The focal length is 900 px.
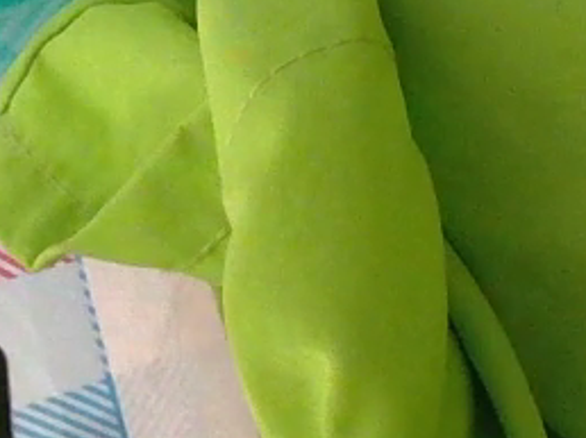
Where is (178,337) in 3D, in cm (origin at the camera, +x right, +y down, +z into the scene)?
(-4.7, 5.0, 37.7)

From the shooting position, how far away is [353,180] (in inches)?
3.46

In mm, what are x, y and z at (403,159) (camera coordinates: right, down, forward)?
(12, -6, 93)

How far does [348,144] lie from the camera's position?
0.09 m

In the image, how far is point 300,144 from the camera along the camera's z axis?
3.53 inches

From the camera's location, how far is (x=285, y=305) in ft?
0.28

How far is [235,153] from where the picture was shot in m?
0.10

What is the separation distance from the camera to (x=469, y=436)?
0.10 meters

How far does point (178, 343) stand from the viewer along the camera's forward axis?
0.38m

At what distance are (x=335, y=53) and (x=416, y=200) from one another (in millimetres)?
18

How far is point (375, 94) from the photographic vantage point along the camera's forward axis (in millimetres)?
94

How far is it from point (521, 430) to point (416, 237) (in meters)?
0.02

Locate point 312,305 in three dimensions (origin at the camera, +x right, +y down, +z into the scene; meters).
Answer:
(0.002, 0.008, 0.083)

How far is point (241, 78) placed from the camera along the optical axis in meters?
0.10

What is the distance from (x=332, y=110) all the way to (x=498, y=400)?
0.117ft

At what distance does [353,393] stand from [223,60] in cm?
4.2
